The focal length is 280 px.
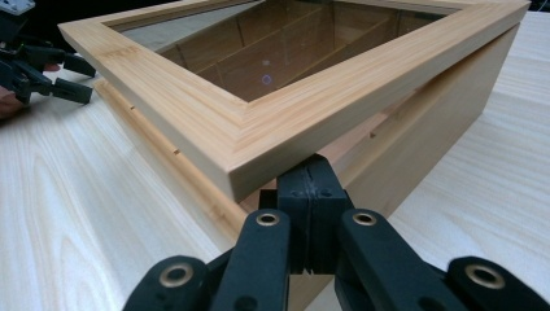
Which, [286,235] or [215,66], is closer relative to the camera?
[286,235]

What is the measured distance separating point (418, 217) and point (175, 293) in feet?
0.56

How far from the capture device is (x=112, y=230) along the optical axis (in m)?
0.22

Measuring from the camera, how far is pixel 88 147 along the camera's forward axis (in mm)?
306

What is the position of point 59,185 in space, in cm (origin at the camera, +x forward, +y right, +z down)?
(26.6, -20.5, 2.8)

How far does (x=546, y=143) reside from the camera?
8.08 inches

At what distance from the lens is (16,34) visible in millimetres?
340

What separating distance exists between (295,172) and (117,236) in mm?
187

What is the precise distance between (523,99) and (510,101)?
0.037 feet

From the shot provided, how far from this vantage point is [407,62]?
0.355 ft

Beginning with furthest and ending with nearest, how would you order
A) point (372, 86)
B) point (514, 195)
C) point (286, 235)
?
1. point (514, 195)
2. point (372, 86)
3. point (286, 235)

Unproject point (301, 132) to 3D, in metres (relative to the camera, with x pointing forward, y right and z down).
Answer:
(0.079, 0.008, -0.007)

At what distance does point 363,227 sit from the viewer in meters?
0.07

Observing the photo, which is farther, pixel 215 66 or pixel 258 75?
pixel 258 75

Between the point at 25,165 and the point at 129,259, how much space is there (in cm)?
20.7

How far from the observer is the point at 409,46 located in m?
0.13

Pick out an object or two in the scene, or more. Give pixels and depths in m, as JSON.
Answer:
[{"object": "tea box lid", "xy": [260, 130], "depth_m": 0.081}]

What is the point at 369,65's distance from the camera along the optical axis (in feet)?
0.36
